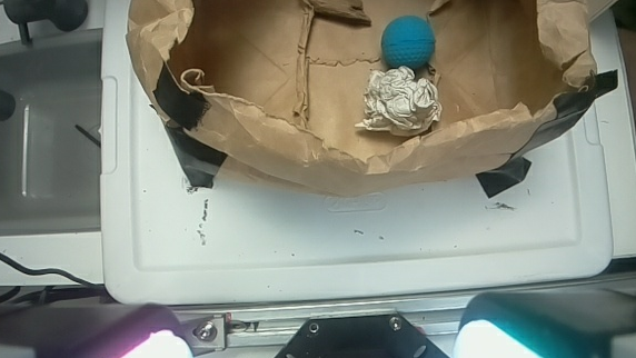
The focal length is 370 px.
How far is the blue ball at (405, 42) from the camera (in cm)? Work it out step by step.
Real size ≈ 3.8 cm
Endpoints: (381, 42), (434, 42)
Size in pixels = 434 - 381 = 53 px
Depth = focal length × real size / size in pixels = 370 × 3.8 / 53 = 26.5 cm
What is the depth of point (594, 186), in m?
0.289
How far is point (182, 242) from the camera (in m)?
0.291
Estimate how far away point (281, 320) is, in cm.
28.2
